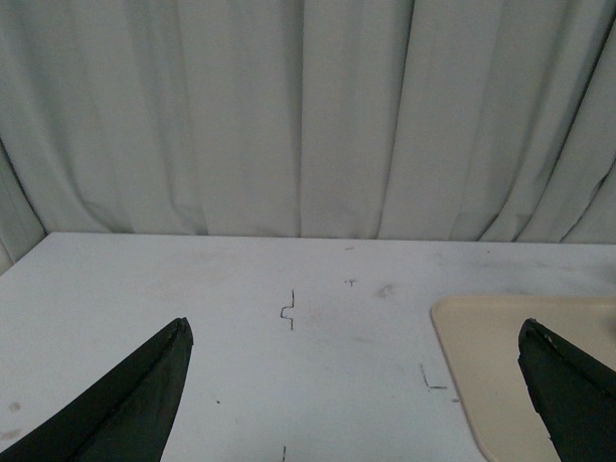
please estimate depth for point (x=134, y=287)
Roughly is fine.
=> 52cm
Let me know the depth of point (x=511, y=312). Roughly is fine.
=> 48cm
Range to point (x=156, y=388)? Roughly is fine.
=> 8cm
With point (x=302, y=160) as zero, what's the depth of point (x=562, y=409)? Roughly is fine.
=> -45cm
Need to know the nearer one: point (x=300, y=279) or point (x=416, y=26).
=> point (x=416, y=26)
